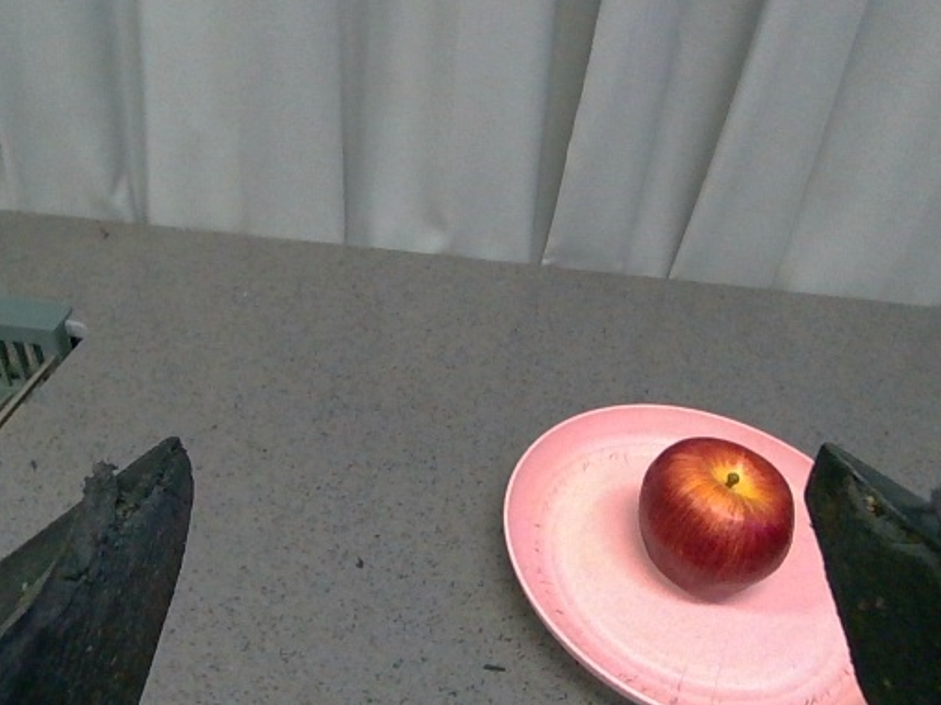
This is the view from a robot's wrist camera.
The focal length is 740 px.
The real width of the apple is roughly three inches.
